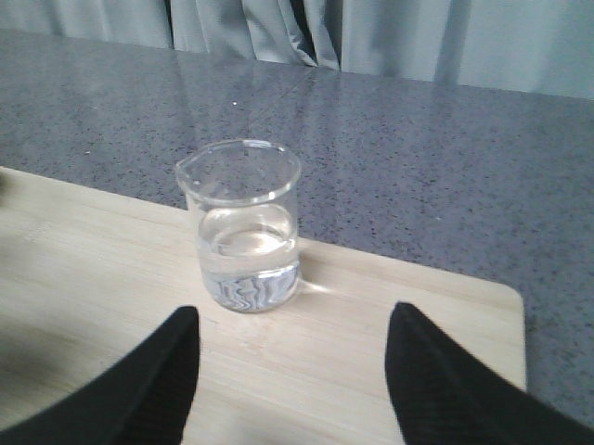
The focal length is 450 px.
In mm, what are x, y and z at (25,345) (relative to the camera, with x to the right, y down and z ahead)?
(-111, 54, 186)

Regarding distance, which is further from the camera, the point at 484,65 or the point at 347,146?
the point at 484,65

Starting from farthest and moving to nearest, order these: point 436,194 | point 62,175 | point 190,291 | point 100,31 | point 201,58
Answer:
point 100,31
point 201,58
point 62,175
point 436,194
point 190,291

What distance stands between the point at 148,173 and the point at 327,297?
0.630 ft

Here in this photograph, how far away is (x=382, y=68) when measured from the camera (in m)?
0.522

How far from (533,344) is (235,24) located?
1.617ft

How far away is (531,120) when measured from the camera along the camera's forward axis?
1.354 feet

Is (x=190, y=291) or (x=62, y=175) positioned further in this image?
(x=62, y=175)

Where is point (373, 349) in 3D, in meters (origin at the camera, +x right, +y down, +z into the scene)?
(0.029, 0.054, 0.180)

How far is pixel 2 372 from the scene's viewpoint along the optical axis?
0.175m

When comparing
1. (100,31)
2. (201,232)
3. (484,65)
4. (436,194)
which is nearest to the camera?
(201,232)

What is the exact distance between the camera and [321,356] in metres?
0.178

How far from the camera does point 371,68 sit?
521mm

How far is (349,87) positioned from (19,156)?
315 millimetres

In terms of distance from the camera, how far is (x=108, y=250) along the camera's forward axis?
0.233m

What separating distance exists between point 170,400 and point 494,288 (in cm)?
16.4

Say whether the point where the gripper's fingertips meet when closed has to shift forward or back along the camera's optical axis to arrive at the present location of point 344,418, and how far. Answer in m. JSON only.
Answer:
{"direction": "forward", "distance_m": 0.039}

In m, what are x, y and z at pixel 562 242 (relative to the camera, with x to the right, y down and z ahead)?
(0.153, 0.017, 0.268)

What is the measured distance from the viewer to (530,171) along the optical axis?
1.108ft

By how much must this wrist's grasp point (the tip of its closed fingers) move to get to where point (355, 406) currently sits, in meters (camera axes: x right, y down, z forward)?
(0.019, 0.036, 0.043)

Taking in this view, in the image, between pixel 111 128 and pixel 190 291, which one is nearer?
pixel 190 291

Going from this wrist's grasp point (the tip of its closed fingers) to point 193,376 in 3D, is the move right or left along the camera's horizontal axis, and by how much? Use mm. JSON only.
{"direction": "left", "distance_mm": 25}

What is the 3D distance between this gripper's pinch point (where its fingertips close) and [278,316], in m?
0.081

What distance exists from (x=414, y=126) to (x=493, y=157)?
7.7cm

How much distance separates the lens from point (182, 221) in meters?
0.252

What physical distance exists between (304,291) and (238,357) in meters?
0.044

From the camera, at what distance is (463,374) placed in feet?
0.265
